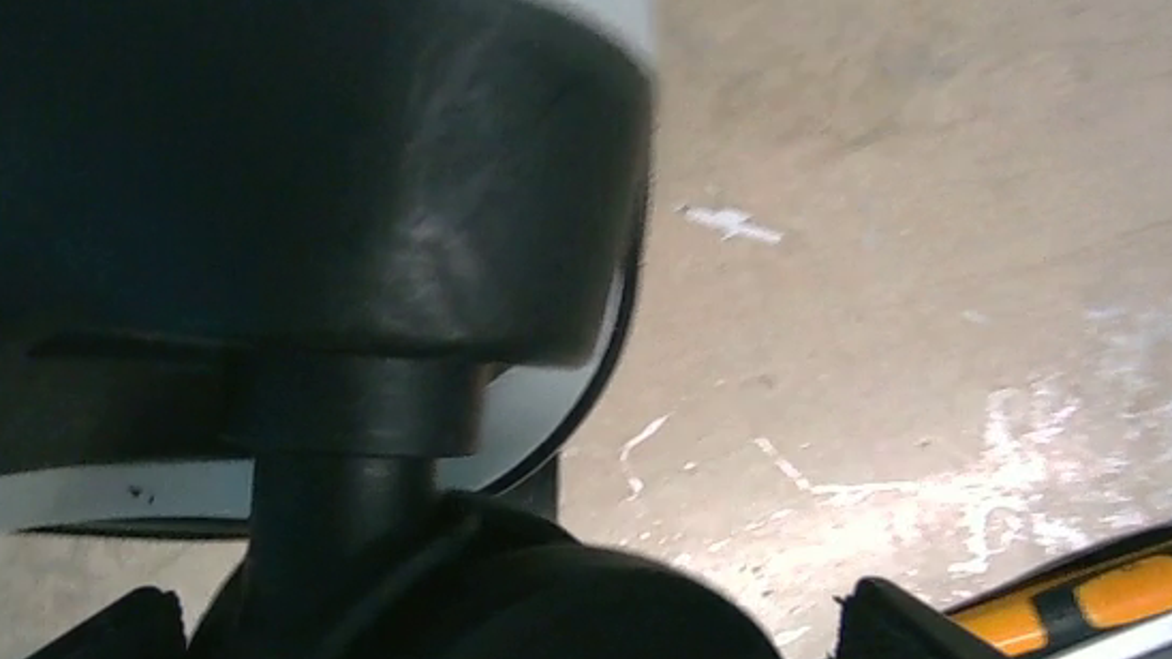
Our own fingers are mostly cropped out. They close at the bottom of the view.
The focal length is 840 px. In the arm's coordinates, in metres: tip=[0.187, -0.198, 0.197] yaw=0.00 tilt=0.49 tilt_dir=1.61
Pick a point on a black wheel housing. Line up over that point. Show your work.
Black wheel housing: at (221, 191)
Going straight down, the gripper lands at: (507, 631)
Offset right in the picture ≈ -0.020 m
Offset up in the picture ≈ 0.044 m
Picture right, in the arm's axes = (cos(yaw), sin(yaw)) = (cos(0.00), sin(0.00)) = (1.000, 0.000)
Picture up, in the arm's axes = (-sin(yaw), cos(yaw)) = (0.000, 1.000)
Move = offset right * picture right + offset up * picture up = -0.020 * (1.000, 0.000) + 0.044 * (0.000, 1.000) = (-0.020, 0.044) m
Goal = tip + move = (0.187, -0.198) + (-0.020, 0.044) = (0.167, -0.154) m
Length of the move = sqrt((-0.020)^2 + 0.044^2) = 0.048 m
Lined up already (within 0.02 m)? 0.048 >= 0.02, so no
